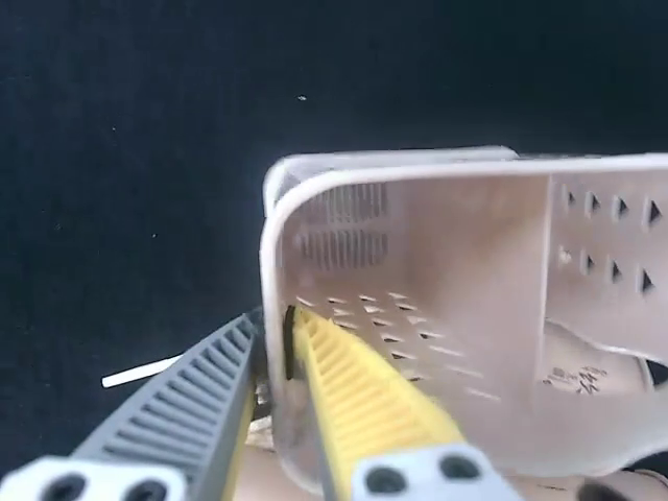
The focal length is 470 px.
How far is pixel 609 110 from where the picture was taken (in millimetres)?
266

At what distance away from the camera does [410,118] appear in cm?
25.7

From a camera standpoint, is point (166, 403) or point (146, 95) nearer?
point (166, 403)

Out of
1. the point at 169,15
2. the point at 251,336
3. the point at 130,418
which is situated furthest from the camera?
the point at 169,15

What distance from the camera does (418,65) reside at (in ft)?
0.839

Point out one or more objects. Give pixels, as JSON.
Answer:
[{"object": "basket", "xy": [418, 292]}]

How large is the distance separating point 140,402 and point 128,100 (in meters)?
0.196

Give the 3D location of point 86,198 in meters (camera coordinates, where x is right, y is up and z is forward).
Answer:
(-0.122, 0.023, 0.246)

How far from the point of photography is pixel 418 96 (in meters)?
0.257

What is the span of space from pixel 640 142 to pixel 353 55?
0.562 ft

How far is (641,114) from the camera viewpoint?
271mm

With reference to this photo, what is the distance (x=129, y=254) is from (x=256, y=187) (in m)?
0.075

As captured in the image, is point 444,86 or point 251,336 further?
point 444,86

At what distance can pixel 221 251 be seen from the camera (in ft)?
0.837

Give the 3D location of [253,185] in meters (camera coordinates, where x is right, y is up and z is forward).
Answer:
(-0.037, 0.031, 0.254)

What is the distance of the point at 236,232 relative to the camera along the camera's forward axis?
0.837 feet

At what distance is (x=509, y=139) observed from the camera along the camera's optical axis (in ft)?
0.857

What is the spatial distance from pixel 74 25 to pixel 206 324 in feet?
0.545
